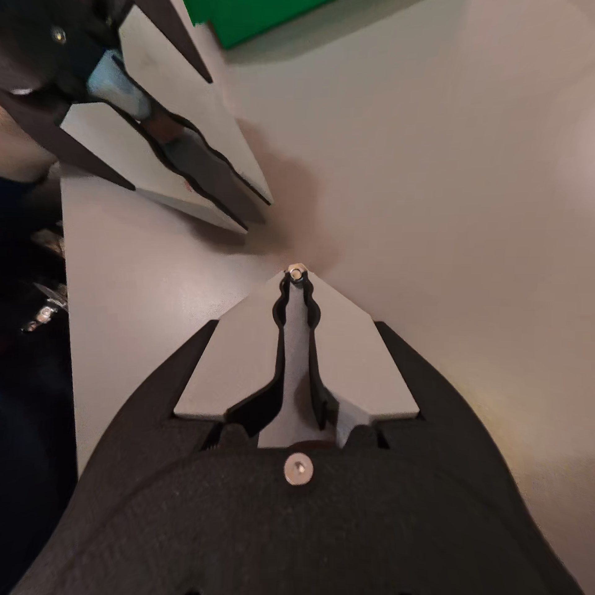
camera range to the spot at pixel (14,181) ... 25.6 cm
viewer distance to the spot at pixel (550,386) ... 13.2 cm
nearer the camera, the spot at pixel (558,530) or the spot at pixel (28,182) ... the spot at pixel (558,530)
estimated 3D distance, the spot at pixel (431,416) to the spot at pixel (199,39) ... 37.8 cm
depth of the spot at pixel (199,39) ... 25.7 cm
